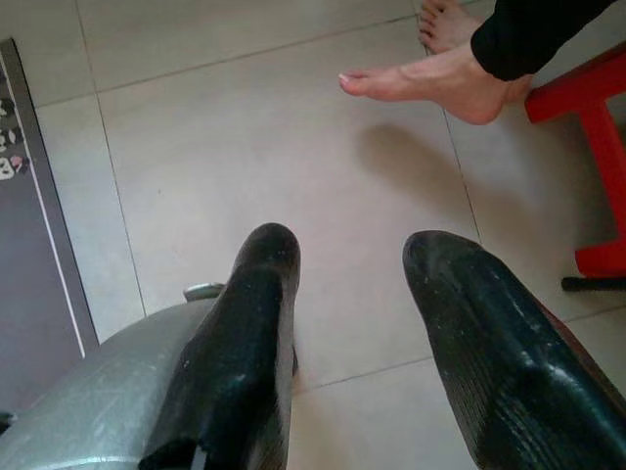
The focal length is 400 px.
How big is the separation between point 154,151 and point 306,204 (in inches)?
10.65

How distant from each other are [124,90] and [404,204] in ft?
1.663

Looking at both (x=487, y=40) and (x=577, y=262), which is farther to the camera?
(x=577, y=262)

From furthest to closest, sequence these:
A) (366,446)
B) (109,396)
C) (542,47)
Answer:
1. (366,446)
2. (542,47)
3. (109,396)

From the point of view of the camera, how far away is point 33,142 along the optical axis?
66.1 centimetres

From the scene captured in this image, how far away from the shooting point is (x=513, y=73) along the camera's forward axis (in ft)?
1.490

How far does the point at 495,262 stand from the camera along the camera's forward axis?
7.0 cm

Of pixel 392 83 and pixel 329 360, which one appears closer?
pixel 392 83

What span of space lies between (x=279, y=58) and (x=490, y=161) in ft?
1.294

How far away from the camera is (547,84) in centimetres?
63.0

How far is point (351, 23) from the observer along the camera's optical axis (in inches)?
26.14

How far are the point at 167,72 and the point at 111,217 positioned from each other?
0.854 feet

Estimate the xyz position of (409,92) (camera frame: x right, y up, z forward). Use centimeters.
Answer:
(12.8, 18.5, 52.7)

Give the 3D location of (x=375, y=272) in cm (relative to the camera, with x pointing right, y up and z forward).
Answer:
(10.1, -6.8, 65.3)

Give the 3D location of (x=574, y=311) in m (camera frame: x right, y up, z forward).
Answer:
(0.438, -0.135, 0.661)

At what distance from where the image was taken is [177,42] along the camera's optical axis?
665mm

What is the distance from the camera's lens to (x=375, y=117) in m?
0.659

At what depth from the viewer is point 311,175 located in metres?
0.657

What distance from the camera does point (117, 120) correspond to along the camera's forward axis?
2.173 feet

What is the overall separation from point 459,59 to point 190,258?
49.1 centimetres

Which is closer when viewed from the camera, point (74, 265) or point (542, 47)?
point (542, 47)

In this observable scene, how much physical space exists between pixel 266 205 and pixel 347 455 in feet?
1.405

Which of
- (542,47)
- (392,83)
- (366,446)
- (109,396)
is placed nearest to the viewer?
(109,396)
